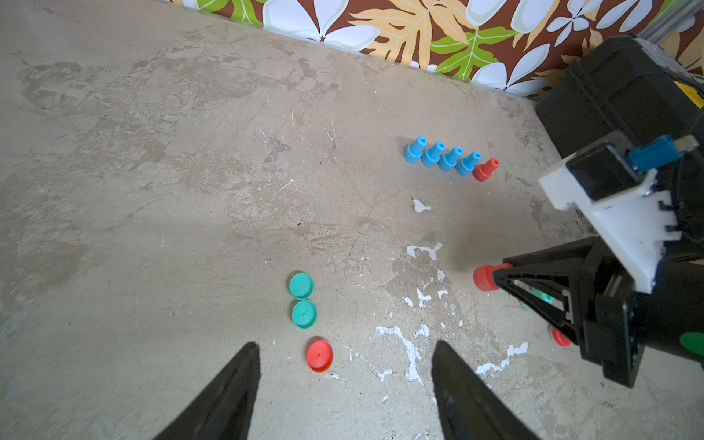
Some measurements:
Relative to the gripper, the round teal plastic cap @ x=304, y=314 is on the left.
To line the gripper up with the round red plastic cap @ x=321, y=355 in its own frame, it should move 0.027 meters left and 0.138 meters down.
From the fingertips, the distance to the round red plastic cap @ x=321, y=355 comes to 0.172 meters.
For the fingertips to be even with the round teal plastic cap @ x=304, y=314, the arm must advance 0.124 meters.
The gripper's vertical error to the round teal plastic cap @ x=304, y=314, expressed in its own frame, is 0.113 meters down.
